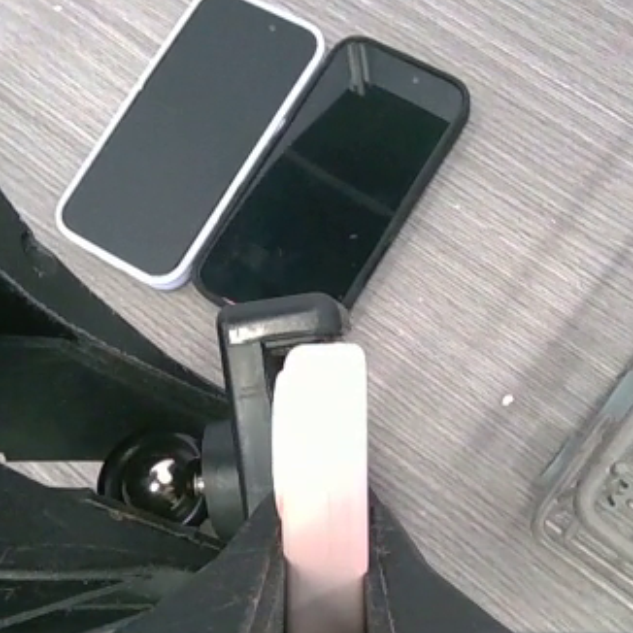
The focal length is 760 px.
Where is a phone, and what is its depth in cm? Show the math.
Pixel: (150, 195)
Opposite edges: (109, 263), (268, 5)
Span in pixels = √((268 - 109)² + (263 - 5)²) = 303 px
Real span ≈ 15.1 cm
Distance = focal length × real span / span in pixels = 760 × 15.1 / 303 = 37.9 cm
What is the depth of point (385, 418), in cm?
34.3
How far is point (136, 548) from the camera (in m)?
0.14
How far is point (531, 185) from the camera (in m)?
0.35
